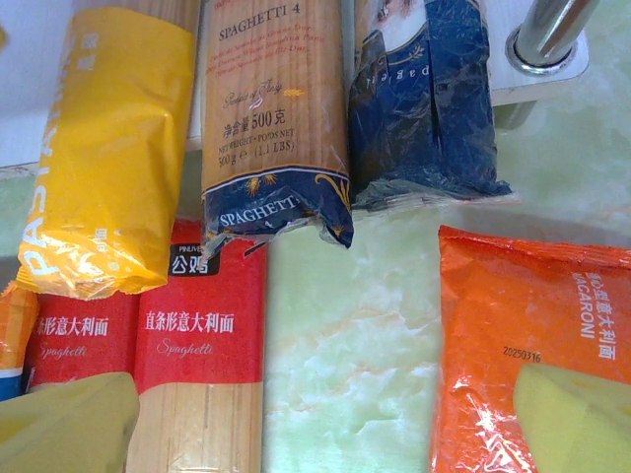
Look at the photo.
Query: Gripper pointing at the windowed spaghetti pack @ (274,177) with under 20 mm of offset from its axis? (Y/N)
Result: N
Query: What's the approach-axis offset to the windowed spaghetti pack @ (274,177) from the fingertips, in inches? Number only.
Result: 3.6
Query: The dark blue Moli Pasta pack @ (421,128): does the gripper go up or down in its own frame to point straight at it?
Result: up
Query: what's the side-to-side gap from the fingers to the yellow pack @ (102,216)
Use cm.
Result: left by 10.7
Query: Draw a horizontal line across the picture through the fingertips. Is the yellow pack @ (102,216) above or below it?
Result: above
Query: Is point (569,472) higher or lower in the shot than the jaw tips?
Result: lower
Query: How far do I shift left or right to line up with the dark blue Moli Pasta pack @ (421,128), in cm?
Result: right by 3.9
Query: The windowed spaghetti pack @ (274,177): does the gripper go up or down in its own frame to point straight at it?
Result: up
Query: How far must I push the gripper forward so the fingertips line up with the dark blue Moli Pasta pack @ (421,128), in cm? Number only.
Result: 8.6
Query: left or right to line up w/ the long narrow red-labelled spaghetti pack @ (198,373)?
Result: left
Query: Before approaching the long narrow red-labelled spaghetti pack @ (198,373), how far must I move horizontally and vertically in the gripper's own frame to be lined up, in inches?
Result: left by 2.9, then down by 3.9
